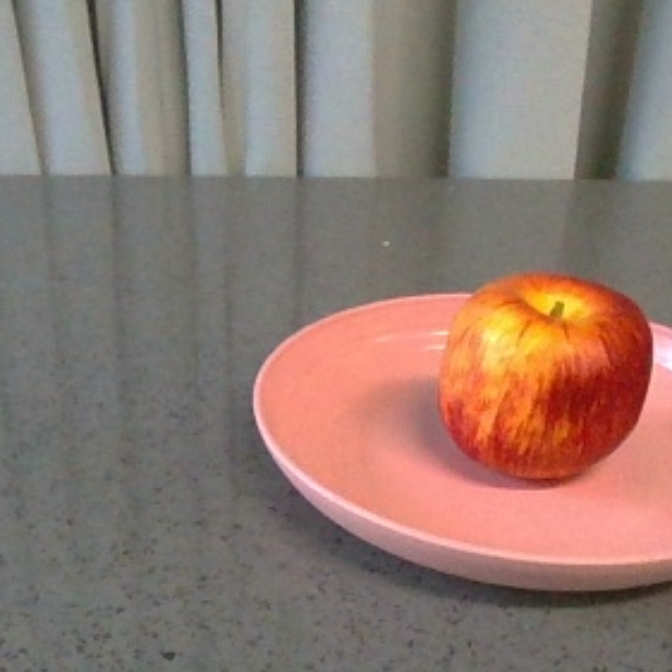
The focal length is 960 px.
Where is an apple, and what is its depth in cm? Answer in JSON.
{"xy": [548, 371], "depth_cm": 30.1}
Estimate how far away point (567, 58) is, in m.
0.669
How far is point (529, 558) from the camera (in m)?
0.258
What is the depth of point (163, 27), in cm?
66.0
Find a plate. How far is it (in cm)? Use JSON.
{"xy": [355, 407], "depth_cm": 37.4}
